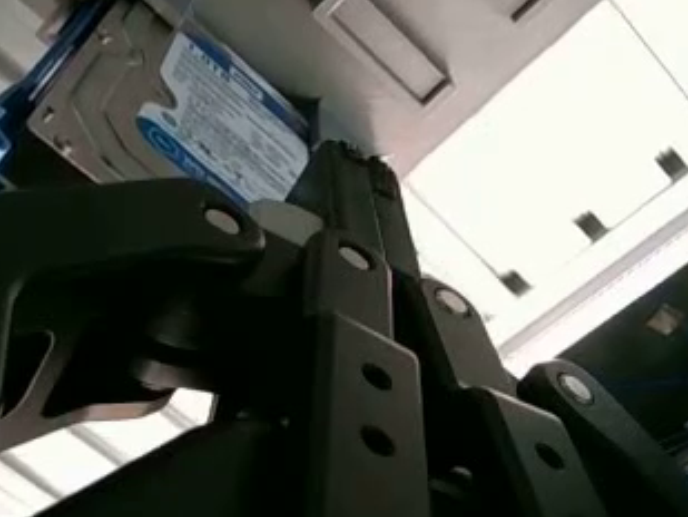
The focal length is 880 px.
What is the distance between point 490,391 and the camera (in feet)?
0.346

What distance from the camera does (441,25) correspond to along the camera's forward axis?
0.322 metres

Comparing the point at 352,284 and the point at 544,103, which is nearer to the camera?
the point at 352,284

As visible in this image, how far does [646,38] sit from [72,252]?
0.958ft

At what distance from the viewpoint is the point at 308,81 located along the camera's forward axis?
330 mm

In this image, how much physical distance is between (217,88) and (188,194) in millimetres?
169

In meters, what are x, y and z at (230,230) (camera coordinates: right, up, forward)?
(-0.015, 0.004, 0.114)

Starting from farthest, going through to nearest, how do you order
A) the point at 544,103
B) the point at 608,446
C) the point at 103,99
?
1. the point at 544,103
2. the point at 103,99
3. the point at 608,446

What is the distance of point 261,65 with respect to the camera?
1.072 feet

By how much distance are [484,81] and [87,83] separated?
0.170 metres

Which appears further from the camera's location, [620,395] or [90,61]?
[620,395]

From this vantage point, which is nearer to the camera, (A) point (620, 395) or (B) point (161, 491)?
(B) point (161, 491)

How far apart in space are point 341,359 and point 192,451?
2.0cm

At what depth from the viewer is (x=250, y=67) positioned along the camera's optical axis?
319mm

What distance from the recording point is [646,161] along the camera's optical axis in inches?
14.29

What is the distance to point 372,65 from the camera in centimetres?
31.7

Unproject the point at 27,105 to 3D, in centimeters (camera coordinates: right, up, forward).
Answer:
(-7.0, 3.4, 18.9)

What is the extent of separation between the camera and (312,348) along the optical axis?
0.324ft

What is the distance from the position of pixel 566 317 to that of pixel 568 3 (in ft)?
0.463

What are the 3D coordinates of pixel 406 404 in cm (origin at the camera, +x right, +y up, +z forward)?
(0.7, -1.6, 9.5)

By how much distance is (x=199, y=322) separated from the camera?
113mm

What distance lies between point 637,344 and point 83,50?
1.344 metres

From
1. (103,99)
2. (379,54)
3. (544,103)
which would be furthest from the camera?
(544,103)
